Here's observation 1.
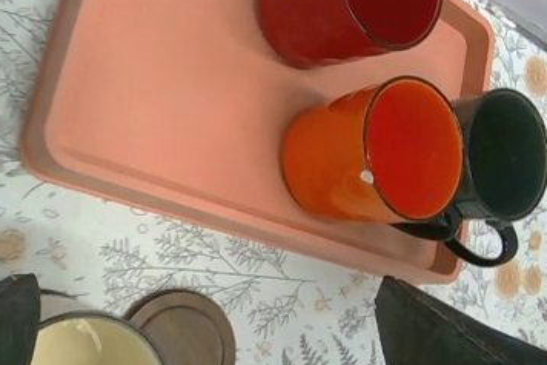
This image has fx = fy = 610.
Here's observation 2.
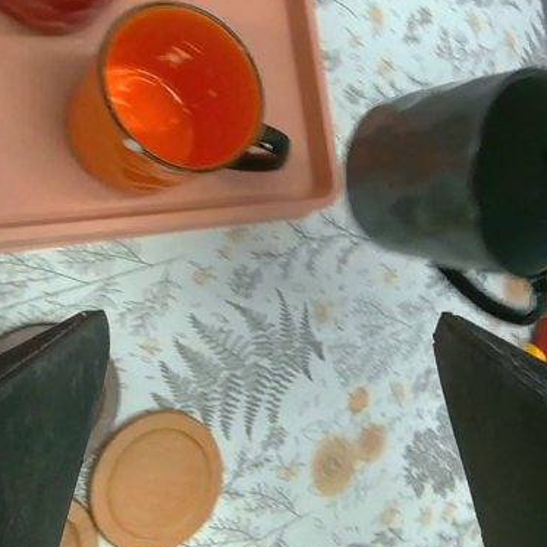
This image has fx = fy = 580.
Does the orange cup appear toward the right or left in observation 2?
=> Left.
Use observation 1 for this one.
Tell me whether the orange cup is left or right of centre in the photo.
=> Right.
